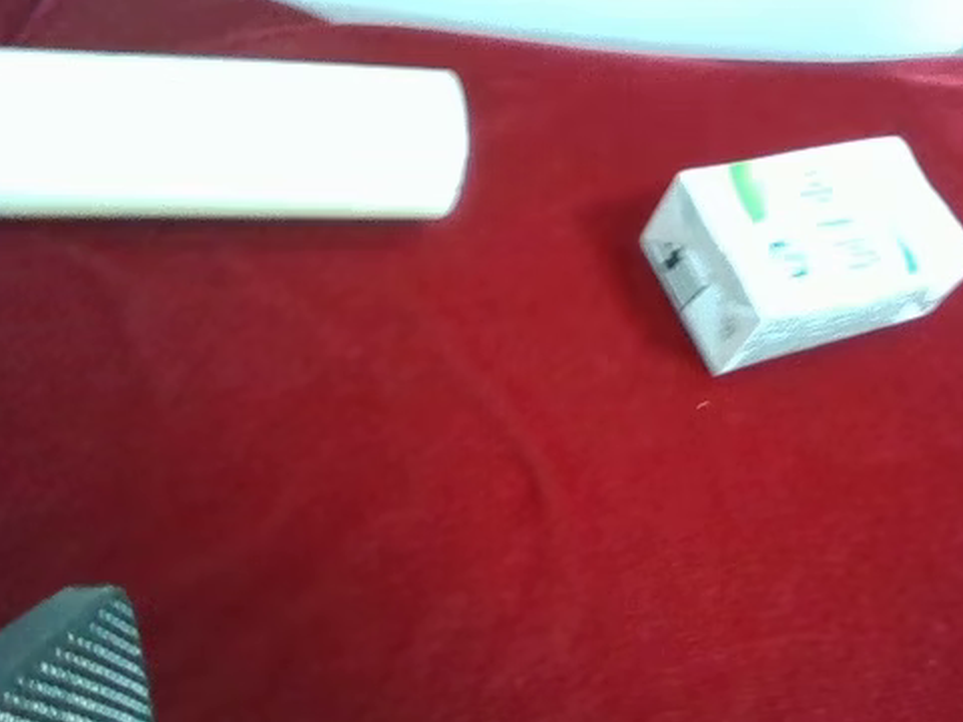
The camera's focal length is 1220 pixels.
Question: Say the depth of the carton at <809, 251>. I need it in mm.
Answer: 437

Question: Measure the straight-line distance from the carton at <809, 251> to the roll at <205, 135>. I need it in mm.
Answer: 206

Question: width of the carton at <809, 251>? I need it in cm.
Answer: 7.3

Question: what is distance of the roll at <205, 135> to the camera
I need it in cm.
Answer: 37.5

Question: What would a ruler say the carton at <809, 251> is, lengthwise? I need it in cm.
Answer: 11.5

